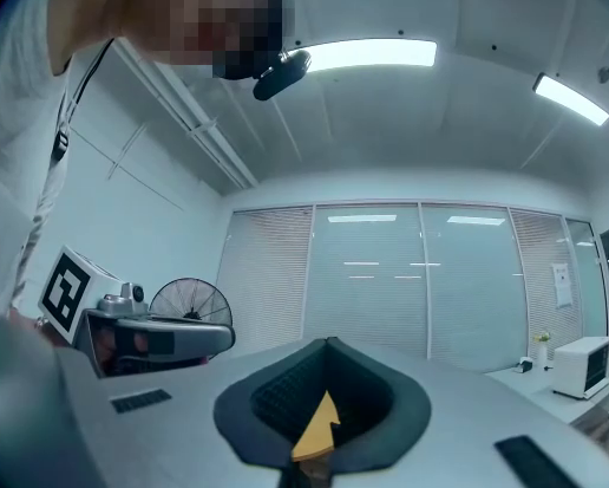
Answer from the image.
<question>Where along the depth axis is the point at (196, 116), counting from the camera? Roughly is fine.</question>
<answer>around 128 cm</answer>
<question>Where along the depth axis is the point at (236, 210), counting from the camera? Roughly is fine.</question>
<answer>around 217 cm</answer>
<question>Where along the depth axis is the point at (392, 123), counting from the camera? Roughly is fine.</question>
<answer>around 181 cm</answer>
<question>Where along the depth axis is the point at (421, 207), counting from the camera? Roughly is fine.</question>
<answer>around 148 cm</answer>
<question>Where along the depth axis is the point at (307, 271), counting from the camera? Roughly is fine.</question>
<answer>around 164 cm</answer>
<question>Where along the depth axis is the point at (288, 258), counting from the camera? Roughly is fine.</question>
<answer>around 174 cm</answer>
